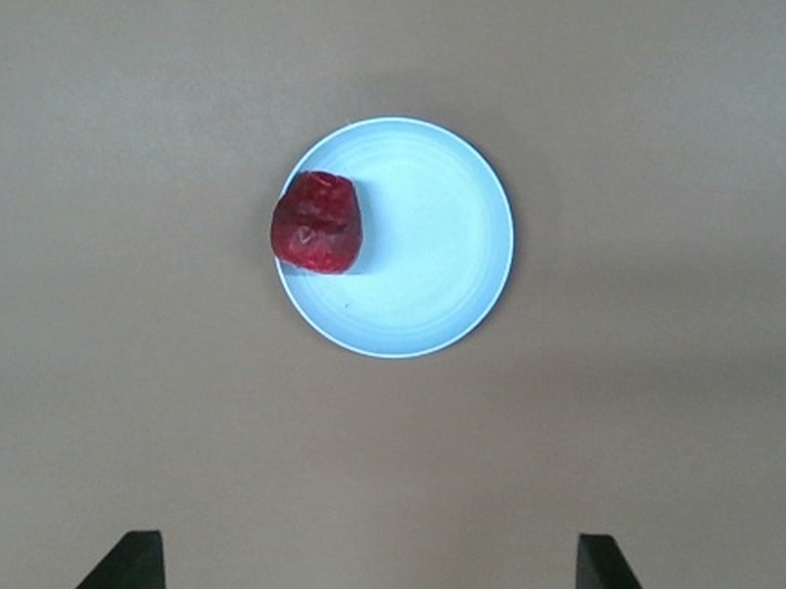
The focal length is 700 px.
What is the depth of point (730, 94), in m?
0.570
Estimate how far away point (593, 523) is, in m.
0.637
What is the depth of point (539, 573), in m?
0.647
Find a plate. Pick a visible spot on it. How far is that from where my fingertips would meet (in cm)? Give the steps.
Where the fingertips would meet: at (370, 576), depth ~ 16.4 cm
Plate: at (427, 277), depth ~ 59.7 cm
Forward = object depth - fingertip depth = 59.7 - 16.4 = 43.3 cm
Right of the fingertips ~ 2.2 cm
Down from the fingertips ~ -9.1 cm
Total distance = sqrt(forward**2 + right**2 + down**2) = sqrt(43.3**2 + 2.2**2 + (-9.1)**2) = 44.3 cm
